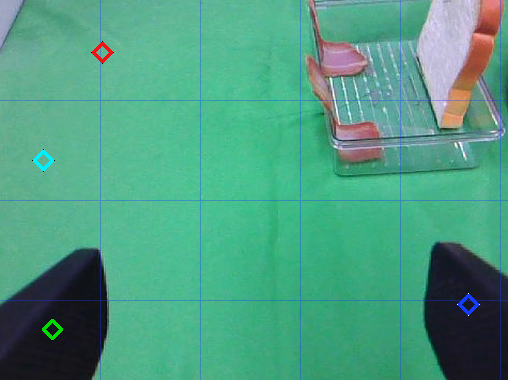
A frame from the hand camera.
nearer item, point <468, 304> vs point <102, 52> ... Point <468, 304>
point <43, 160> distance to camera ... 0.47 m
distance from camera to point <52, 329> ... 0.10 m
